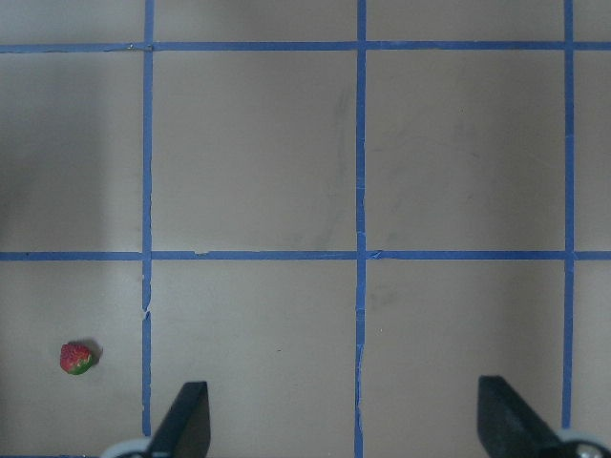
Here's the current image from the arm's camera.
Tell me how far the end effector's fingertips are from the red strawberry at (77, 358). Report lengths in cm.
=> 42.8
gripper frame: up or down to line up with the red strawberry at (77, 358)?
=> down
